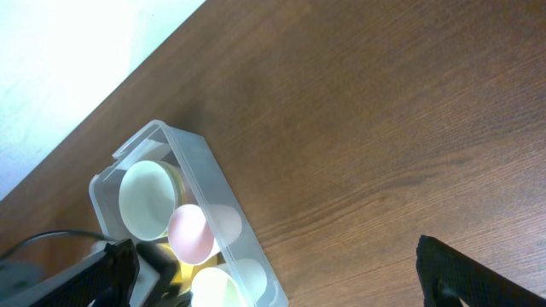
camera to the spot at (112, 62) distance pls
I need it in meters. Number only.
0.520
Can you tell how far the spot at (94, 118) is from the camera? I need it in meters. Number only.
0.608
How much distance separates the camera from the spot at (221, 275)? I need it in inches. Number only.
13.2
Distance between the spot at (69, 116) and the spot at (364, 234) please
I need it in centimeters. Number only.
64.0
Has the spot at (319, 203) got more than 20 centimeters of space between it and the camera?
yes
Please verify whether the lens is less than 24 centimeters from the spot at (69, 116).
no
